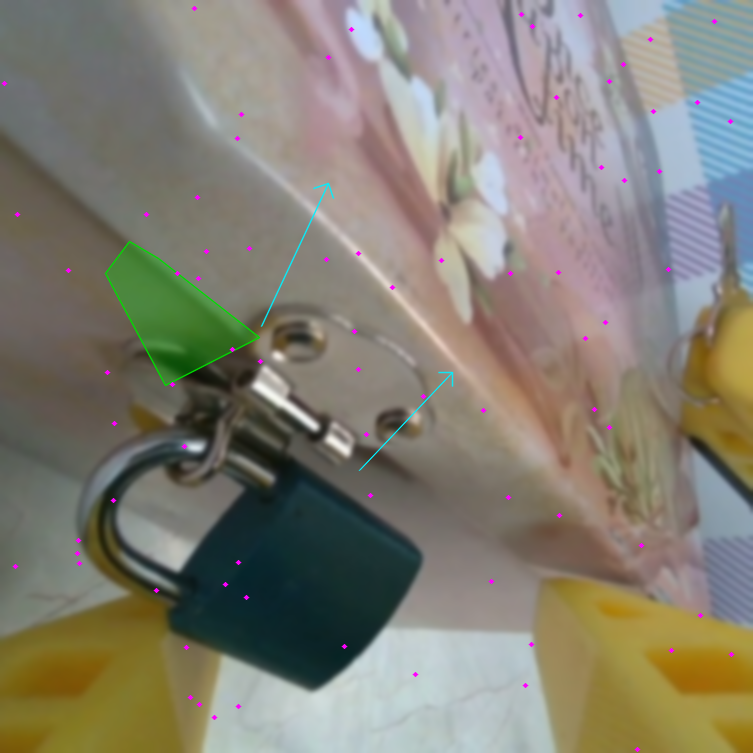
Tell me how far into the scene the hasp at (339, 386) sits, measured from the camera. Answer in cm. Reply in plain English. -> It's 6.5 centimeters away.
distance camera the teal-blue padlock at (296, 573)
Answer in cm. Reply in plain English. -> The depth is 7.2 centimeters.
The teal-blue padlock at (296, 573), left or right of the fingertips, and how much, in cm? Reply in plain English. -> Something like 1.0 centimeters to the left.
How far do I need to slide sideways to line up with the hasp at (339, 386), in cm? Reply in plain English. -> Best guess: 0.4 centimeters to the left.
